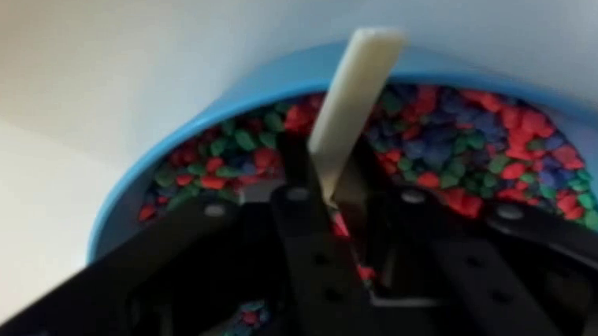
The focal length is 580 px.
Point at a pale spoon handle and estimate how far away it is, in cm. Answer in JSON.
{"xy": [355, 90], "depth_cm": 13.5}
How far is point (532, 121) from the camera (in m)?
0.165
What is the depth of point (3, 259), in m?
0.287
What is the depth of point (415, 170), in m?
0.189
